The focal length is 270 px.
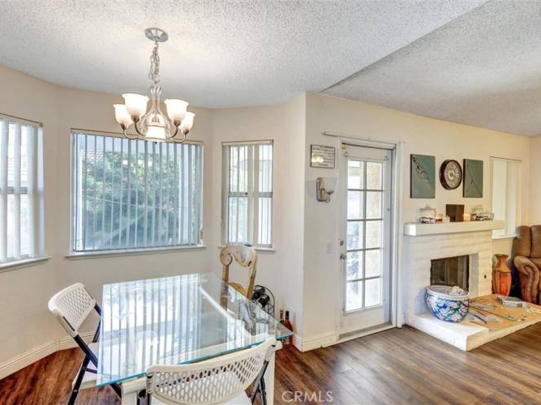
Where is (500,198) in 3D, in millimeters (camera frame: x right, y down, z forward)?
(3776, -61, 4628)

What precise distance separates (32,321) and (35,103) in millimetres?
1870

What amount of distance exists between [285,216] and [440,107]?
217cm

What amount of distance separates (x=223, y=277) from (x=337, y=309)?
1.20m

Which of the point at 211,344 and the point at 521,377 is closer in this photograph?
the point at 211,344

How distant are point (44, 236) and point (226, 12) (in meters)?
2.35

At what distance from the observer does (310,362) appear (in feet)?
7.84

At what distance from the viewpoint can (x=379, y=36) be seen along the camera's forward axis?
178 centimetres

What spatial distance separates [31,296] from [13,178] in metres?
1.00

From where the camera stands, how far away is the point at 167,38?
1.70 m

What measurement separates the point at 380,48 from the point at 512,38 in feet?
3.45

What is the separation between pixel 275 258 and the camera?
2904mm

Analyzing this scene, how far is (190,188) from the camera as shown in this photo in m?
2.99

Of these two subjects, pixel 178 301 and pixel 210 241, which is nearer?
pixel 178 301

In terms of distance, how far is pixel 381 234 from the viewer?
3185 millimetres

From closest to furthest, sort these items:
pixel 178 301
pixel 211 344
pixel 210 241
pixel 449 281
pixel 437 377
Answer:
pixel 211 344
pixel 178 301
pixel 437 377
pixel 210 241
pixel 449 281

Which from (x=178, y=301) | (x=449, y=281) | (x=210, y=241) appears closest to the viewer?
(x=178, y=301)

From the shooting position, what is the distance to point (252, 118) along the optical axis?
117 inches

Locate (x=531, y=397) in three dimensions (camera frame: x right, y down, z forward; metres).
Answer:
(1.89, 1.42, 2.05)

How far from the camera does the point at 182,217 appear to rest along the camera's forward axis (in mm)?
2969

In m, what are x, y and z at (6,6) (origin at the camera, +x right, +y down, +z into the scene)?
(-1.43, -1.06, 1.42)

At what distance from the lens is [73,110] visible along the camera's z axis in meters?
2.46

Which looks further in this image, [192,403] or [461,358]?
[461,358]
